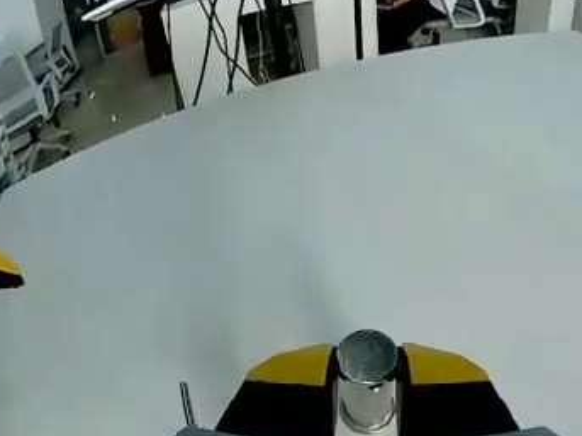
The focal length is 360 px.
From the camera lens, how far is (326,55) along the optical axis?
1.840m

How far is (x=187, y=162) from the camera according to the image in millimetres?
335

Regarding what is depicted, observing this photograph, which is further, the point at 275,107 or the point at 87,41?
the point at 87,41

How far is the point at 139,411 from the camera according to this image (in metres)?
0.162

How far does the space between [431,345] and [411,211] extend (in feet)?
0.336

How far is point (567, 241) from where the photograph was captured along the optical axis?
0.188 m

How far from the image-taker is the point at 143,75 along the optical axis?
3.284 meters

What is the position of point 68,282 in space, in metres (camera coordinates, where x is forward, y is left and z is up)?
(0.240, 0.176, -0.053)

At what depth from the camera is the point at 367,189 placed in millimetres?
264

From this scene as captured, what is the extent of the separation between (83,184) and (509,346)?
40.1 cm

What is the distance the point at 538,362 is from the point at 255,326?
0.153m

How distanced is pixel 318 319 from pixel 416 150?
0.585 feet

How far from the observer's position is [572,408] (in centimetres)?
11.6

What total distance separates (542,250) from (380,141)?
6.70 inches

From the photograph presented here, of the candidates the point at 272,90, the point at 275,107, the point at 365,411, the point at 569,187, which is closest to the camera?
the point at 365,411

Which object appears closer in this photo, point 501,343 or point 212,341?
point 501,343

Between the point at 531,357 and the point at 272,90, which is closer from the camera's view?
the point at 531,357

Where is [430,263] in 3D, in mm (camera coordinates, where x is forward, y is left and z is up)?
(203, -82, -29)

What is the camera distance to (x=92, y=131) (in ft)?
8.072

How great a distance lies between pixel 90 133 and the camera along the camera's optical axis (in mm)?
2447

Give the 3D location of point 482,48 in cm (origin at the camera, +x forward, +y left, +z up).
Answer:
(47.8, -30.7, 27.7)

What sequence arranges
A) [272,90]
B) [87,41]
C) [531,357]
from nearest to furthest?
[531,357]
[272,90]
[87,41]
